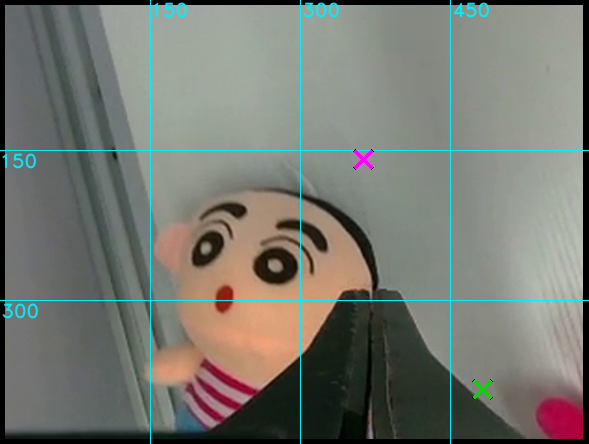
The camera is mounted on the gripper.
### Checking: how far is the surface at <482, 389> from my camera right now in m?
Around 0.428m.

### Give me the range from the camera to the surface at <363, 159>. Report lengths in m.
Maybe 0.447m.

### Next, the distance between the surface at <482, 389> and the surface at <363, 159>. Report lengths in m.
Around 0.157m.

